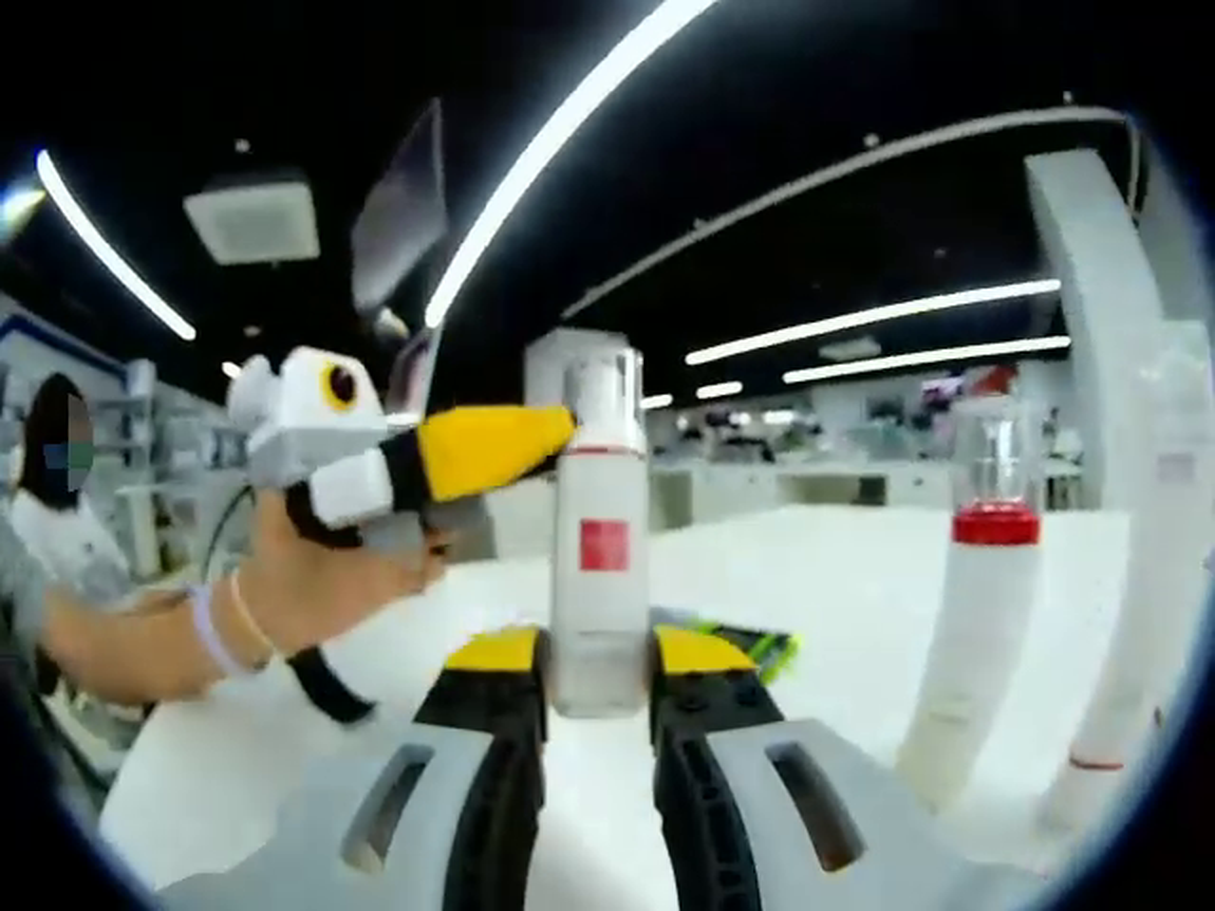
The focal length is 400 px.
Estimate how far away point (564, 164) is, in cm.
222.5
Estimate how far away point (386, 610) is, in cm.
36.2
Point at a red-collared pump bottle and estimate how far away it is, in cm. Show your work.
Location: (600, 541)
Edges: (555, 532), (646, 532)
Size in pixels = 646 - 555 = 91 px
Real size ≈ 2.5 cm
Depth = focal length * real size / size in pixels = 400 * 2.5 / 91 = 11.0 cm
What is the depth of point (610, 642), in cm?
9.8
